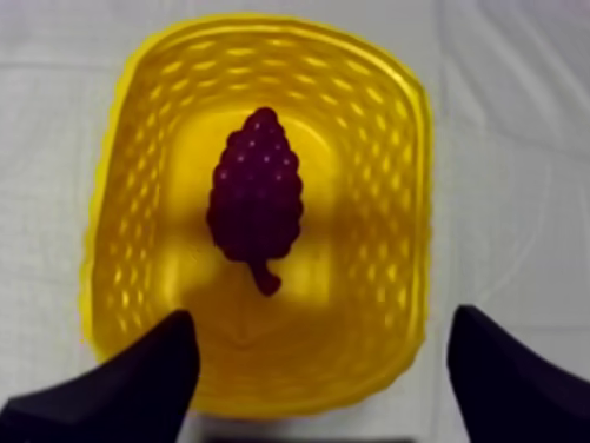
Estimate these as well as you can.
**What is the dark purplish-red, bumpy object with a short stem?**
A toy bunch of grapes

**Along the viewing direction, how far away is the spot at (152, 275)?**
approx. 287mm

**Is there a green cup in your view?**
No, there isn't.

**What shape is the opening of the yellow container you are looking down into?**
A rounded rectangle

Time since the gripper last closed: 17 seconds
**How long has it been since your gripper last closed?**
My gripper last closed 17 seconds ago.

